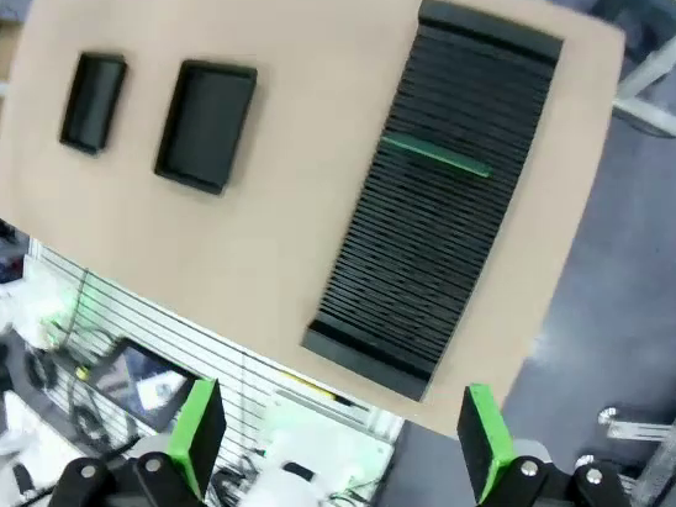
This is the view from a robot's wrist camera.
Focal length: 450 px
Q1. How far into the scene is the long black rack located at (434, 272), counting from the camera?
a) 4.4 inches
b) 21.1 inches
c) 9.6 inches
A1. b

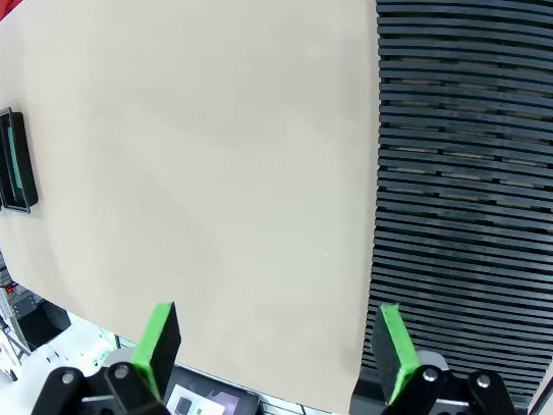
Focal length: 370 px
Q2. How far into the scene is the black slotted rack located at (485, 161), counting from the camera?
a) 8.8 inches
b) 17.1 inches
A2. a

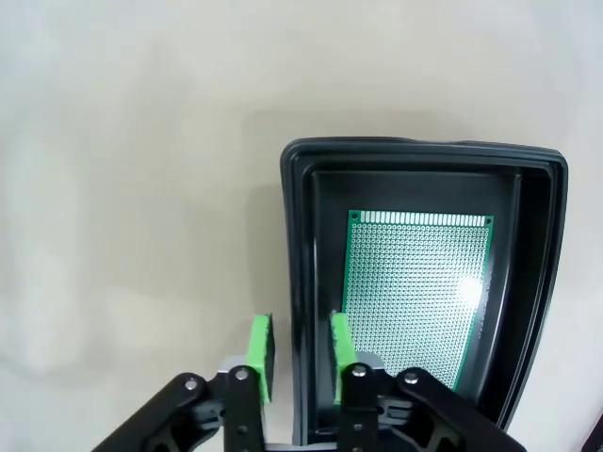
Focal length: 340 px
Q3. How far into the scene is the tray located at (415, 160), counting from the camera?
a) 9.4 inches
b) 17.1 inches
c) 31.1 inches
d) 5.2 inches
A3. d

